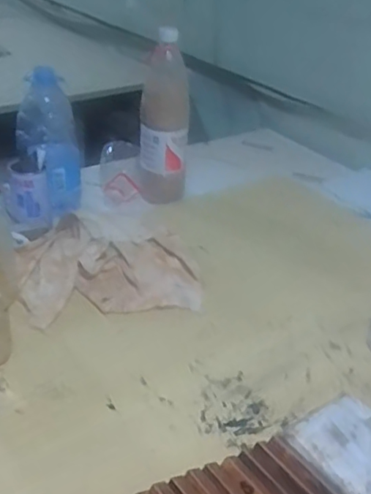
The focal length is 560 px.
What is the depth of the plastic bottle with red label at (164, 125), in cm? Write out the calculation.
Opposite edges: (164, 26), (164, 203)
Physical size ~ 32.1 cm
Size in the image = 203 - 26 = 177 px
Distance from the camera = focal length * physical size / size in the image = 560 * 32.1 / 177 = 101.6 cm
